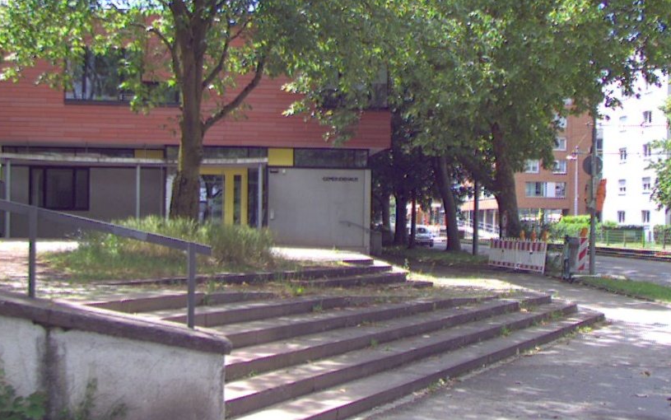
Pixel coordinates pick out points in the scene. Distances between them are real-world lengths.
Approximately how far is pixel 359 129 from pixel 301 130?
3418mm

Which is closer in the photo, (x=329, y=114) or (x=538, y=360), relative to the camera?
(x=538, y=360)

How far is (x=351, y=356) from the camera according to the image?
6.97 m

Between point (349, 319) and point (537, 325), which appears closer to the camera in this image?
point (349, 319)

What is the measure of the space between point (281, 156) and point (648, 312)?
17.0 m

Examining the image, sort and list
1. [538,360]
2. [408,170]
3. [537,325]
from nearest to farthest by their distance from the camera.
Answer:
1. [538,360]
2. [537,325]
3. [408,170]

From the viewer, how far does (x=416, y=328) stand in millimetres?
8784

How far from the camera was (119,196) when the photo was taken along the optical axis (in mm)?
29400

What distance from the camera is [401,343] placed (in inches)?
310

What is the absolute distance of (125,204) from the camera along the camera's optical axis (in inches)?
1158

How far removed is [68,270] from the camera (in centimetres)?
933

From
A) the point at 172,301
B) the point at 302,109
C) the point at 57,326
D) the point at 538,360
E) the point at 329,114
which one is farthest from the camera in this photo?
the point at 302,109

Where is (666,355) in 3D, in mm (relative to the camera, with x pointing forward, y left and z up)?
(9211, -3593, -1539)

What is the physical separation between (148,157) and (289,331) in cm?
2057

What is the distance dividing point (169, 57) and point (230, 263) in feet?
15.7

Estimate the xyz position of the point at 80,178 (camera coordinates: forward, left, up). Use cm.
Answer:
(3288, 1050, 126)

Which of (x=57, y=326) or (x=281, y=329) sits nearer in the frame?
(x=57, y=326)

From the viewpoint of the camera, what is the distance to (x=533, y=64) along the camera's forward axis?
2118cm

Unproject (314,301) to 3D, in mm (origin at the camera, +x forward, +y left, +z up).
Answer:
(8526, 234, -917)

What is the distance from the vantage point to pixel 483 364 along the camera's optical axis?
8.14 meters

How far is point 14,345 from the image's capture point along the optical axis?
4413 millimetres

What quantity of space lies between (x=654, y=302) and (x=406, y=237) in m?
32.7

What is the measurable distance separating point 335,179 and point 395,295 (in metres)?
18.9
